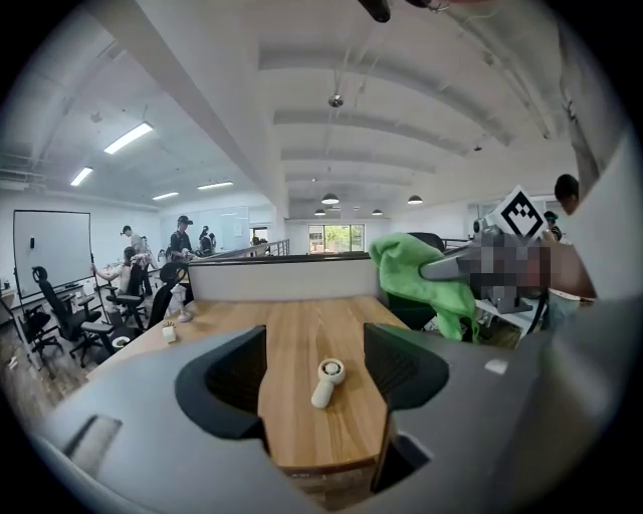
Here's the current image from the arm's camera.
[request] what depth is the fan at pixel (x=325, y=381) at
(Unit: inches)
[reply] 12.2
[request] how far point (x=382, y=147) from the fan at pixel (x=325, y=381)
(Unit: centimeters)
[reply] 514.1
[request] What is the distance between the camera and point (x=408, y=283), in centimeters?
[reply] 19.8
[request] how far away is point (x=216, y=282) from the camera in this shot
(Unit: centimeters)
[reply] 85.9
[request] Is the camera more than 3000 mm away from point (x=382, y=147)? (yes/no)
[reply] yes
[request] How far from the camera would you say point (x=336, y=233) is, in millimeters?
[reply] 5913
